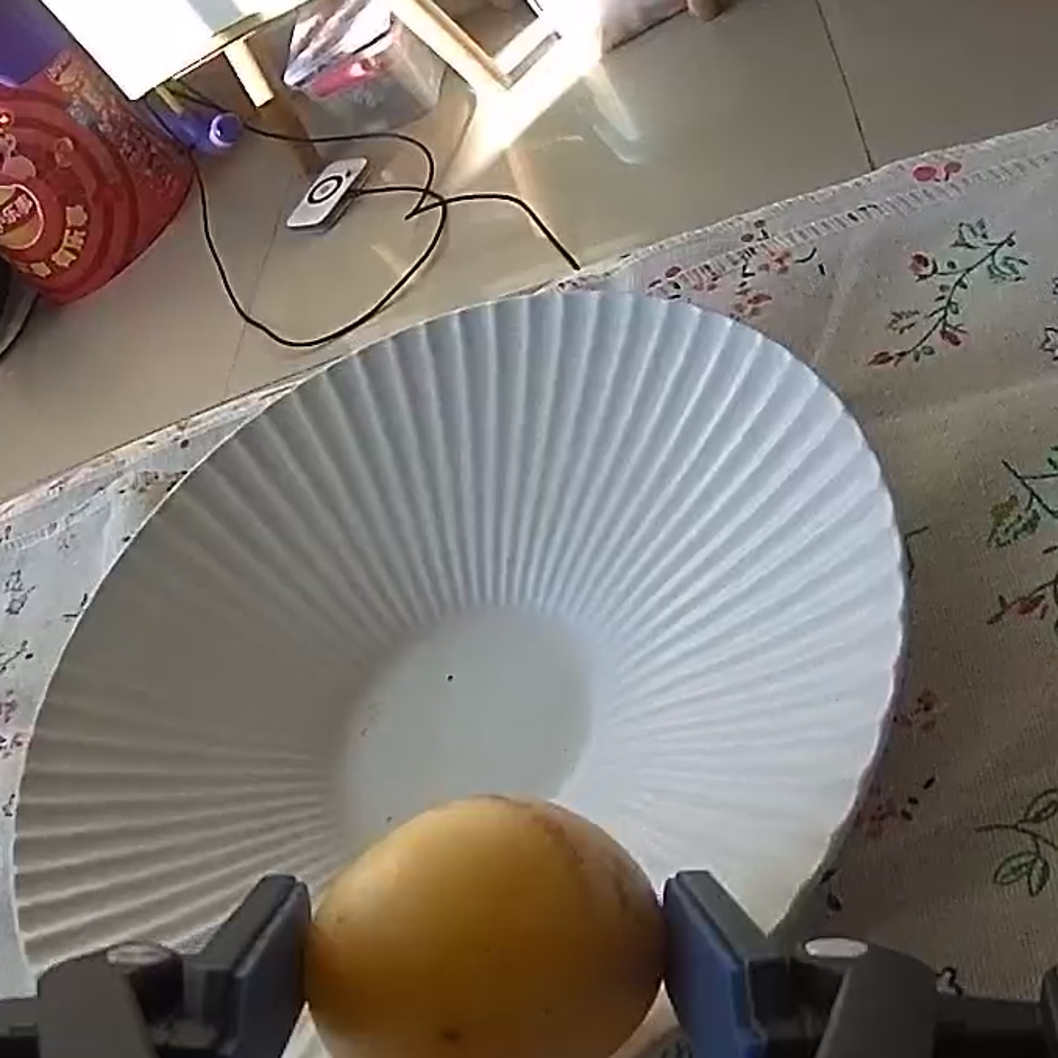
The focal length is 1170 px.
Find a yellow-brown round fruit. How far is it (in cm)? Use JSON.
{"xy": [487, 958], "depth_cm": 12.3}
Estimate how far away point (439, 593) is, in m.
0.289
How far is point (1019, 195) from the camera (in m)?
0.269
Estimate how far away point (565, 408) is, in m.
0.278
